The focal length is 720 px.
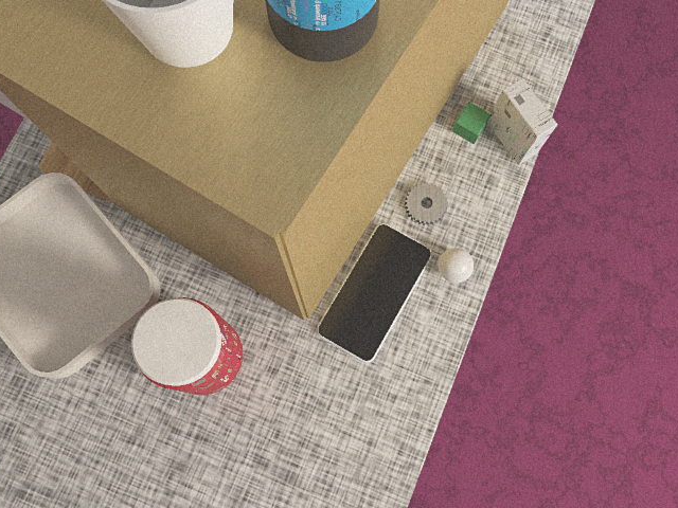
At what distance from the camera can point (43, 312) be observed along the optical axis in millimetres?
813

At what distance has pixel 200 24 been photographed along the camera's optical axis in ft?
1.409

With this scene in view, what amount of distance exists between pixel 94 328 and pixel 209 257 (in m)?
0.155

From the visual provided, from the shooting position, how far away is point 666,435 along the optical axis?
5.215ft

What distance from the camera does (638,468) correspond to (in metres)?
1.574

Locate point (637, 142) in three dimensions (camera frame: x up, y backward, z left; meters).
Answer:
(0.277, -1.753, -0.738)

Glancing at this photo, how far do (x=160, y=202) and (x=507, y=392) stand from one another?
1.192 metres

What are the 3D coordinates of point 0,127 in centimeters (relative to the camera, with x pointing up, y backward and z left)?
(30.4, -176.6, 81.2)

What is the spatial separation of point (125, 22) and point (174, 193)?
0.130m

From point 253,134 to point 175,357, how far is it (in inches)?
10.60

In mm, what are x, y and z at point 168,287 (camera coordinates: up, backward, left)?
(-38, -823, 192)

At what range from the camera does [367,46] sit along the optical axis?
1.604 feet

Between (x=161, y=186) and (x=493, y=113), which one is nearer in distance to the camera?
(x=161, y=186)

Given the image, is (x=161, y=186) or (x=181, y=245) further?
(x=181, y=245)

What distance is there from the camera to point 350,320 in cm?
80.5

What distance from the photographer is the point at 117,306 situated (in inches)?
32.05

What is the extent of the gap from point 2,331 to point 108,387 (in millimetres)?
125

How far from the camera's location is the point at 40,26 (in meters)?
0.493

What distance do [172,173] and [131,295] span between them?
0.384 meters

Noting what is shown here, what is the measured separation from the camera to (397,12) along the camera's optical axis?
19.48 inches
